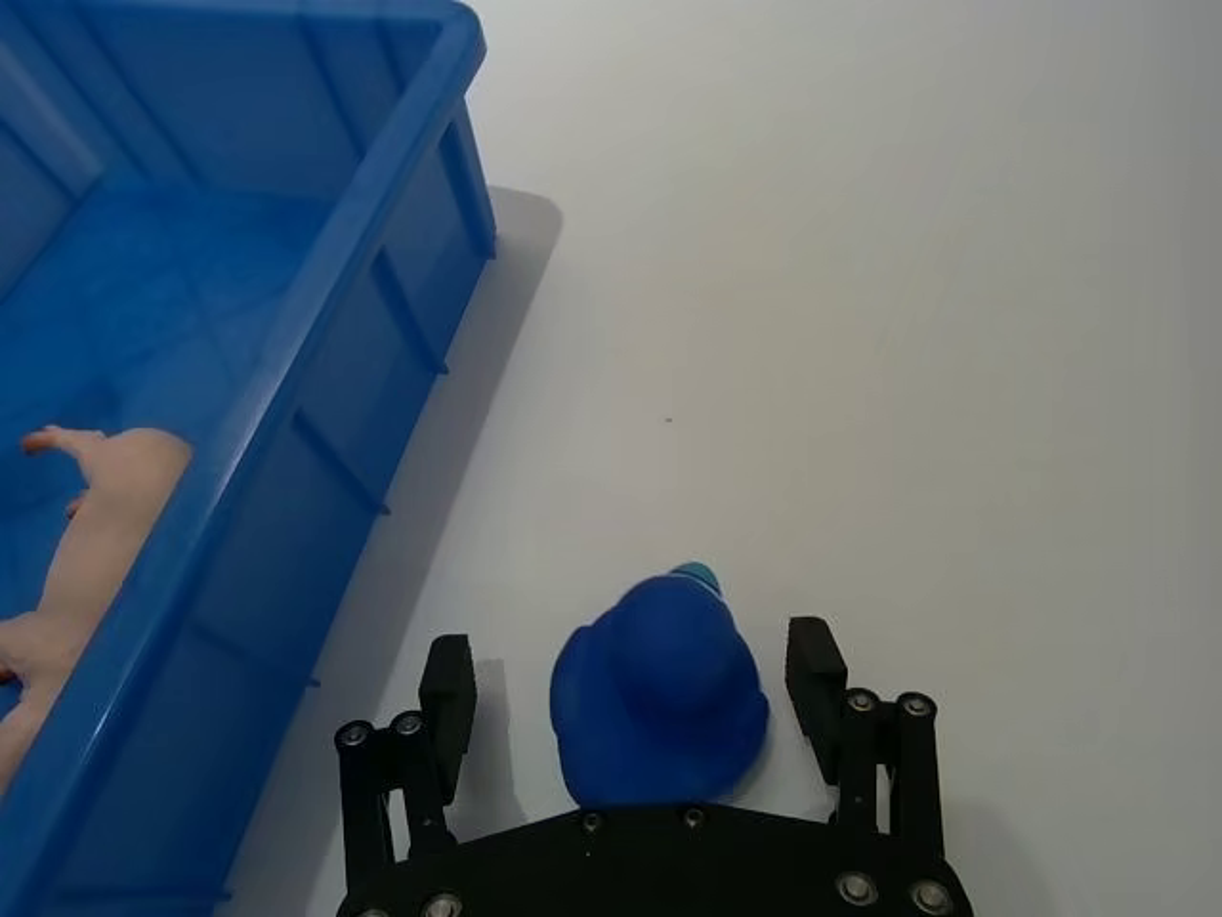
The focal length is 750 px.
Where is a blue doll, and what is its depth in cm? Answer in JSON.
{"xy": [659, 690], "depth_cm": 14.1}
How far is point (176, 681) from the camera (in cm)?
13.7
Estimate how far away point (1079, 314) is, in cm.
22.8
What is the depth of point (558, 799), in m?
0.17
